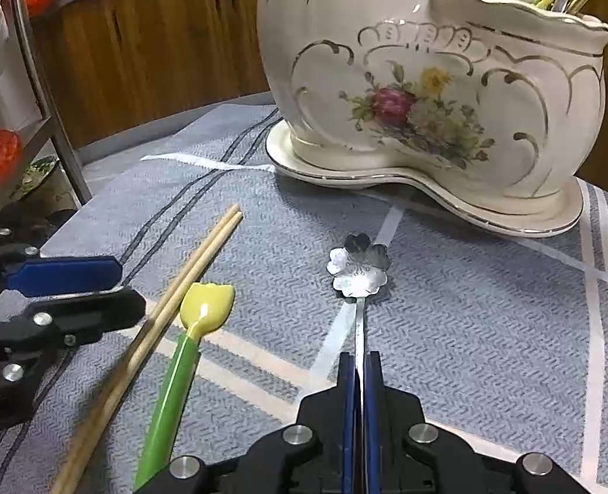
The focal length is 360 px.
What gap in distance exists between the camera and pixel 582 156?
118 millimetres

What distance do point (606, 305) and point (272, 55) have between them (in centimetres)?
20.2

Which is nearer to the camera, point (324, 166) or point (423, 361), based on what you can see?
point (423, 361)

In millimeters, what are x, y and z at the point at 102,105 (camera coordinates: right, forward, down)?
(-874, 1282, -609)

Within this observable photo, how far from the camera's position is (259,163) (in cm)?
24.0

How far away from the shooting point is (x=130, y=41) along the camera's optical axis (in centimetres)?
113.7

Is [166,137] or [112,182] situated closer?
[112,182]

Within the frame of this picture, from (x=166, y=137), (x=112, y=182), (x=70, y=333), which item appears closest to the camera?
(x=70, y=333)

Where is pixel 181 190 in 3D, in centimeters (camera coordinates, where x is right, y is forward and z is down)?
(-8.1, 22.5, -3.7)

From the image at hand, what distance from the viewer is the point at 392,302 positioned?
0.15 m

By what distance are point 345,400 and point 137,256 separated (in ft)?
0.48

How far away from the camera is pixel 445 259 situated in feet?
0.54

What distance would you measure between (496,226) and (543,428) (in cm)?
9.0

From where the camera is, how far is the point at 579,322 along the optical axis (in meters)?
0.13

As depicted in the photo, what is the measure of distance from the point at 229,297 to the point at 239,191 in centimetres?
8.2

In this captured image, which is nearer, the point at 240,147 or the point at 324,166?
the point at 324,166

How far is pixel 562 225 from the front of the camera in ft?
0.46

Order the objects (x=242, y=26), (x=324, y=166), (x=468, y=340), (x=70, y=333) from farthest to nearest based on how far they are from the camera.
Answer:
(x=242, y=26) → (x=324, y=166) → (x=468, y=340) → (x=70, y=333)

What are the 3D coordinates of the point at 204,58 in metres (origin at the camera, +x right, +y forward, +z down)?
(-0.424, 1.278, -0.761)

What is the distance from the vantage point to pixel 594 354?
113mm

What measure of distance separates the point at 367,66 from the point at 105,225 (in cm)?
18.3

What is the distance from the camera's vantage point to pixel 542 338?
125mm

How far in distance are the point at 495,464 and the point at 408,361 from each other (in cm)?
6.6
